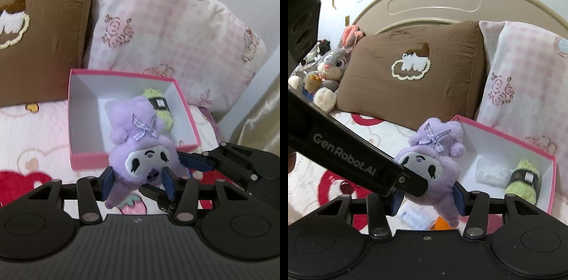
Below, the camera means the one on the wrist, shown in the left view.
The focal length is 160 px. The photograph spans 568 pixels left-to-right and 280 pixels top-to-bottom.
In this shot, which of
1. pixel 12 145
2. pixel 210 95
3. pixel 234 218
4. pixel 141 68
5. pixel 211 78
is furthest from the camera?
pixel 210 95

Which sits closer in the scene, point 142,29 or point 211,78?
point 142,29

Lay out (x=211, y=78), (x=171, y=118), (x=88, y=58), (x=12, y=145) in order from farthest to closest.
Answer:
(x=211, y=78), (x=171, y=118), (x=88, y=58), (x=12, y=145)

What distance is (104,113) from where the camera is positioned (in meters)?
0.415

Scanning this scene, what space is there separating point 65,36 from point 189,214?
347mm

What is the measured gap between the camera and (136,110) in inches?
6.19

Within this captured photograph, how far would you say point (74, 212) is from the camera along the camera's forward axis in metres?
0.292

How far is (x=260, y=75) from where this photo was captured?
671 millimetres

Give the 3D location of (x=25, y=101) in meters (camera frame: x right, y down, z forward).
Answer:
(-0.289, -0.095, 0.322)

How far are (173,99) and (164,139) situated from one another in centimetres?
29.7

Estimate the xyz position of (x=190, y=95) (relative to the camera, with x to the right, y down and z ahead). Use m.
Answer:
(0.165, -0.146, 0.492)

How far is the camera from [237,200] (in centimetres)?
6.5

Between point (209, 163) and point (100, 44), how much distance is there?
1.074 ft

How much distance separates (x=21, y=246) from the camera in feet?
0.118

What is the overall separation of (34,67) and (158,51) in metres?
0.292

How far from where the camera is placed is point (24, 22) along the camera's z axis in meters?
0.181

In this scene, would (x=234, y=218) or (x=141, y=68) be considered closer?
(x=234, y=218)

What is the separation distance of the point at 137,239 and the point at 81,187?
52mm

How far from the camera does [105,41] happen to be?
0.983 ft

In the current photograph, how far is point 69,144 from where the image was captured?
0.242m

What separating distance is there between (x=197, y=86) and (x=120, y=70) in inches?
10.13

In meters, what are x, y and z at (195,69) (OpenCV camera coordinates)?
(0.165, -0.207, 0.423)

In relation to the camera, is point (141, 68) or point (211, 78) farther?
point (211, 78)
